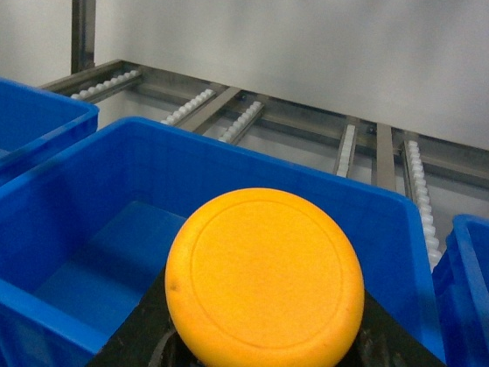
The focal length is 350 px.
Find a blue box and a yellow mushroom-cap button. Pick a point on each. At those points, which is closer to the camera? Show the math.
Blue box: at (89, 218), depth ≈ 50.5 cm
Yellow mushroom-cap button: at (264, 285), depth ≈ 6.1 cm
Depths: 6.1 < 50.5
Closer: yellow mushroom-cap button
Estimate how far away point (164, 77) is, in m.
1.209
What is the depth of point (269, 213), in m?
0.069
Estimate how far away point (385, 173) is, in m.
0.771
